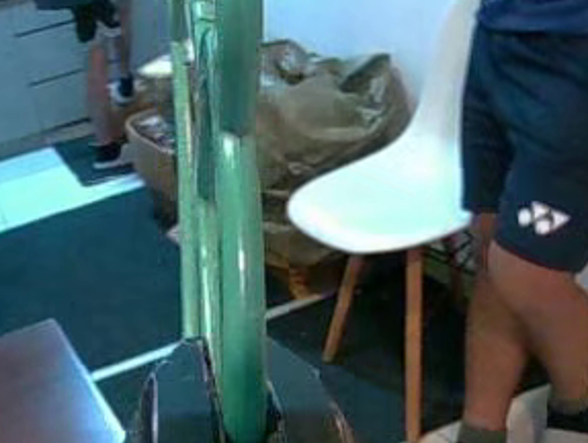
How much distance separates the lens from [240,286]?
0.083 m

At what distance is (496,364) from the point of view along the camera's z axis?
4.660 ft

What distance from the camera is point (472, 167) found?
1346 mm

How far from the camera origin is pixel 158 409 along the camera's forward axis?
0.268 ft

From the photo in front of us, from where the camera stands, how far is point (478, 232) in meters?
1.397

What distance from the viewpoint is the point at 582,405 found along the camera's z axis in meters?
1.462

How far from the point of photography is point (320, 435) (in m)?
0.080

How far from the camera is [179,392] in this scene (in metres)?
0.084

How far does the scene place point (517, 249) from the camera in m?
1.226
